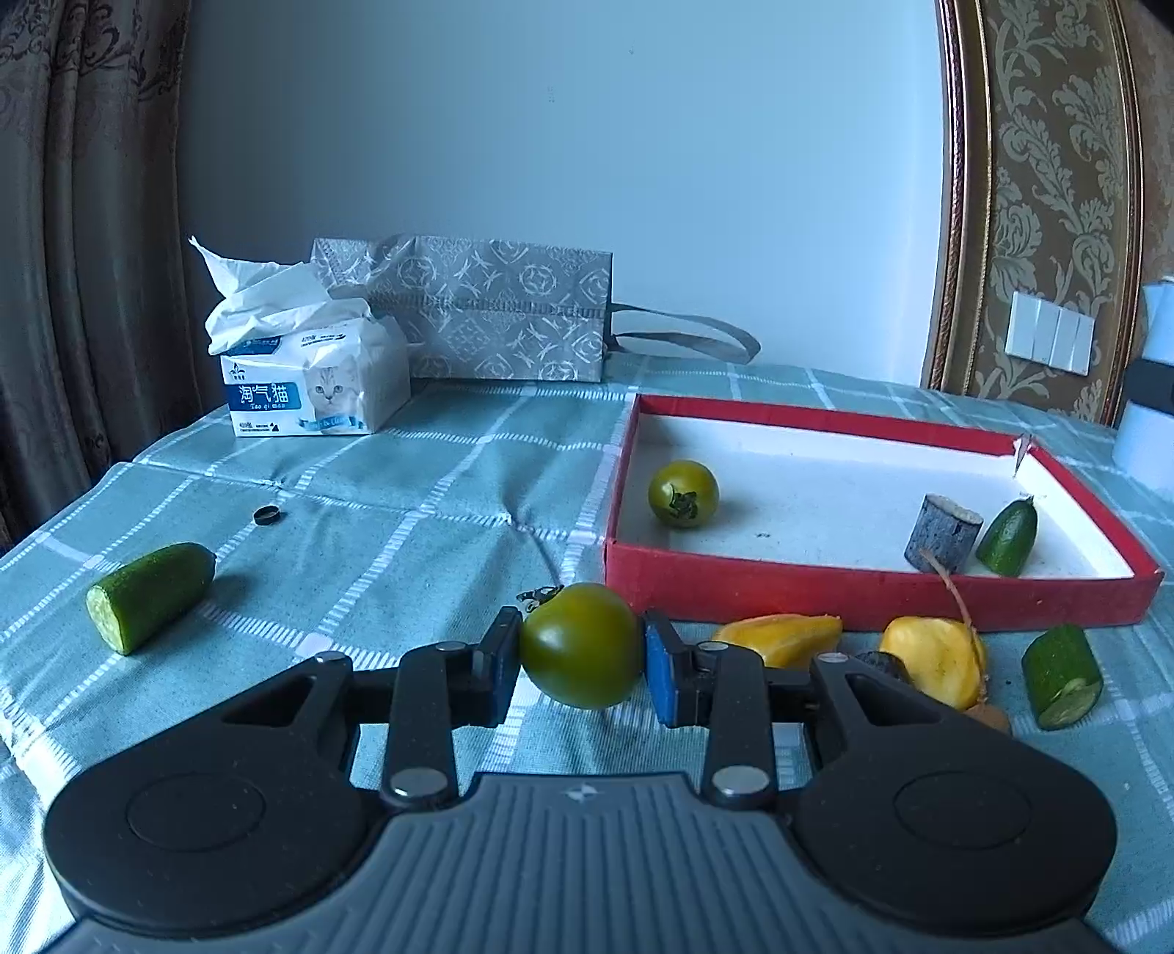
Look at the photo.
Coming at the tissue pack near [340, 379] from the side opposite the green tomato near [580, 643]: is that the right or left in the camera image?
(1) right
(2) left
2
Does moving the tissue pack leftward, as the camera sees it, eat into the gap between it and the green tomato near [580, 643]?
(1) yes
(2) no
2
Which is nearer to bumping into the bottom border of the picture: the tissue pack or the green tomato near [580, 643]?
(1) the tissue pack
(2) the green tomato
2
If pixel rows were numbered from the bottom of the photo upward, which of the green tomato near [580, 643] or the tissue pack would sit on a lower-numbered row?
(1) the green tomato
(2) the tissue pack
1
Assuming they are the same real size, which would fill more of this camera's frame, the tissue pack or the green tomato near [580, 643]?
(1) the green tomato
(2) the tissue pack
1
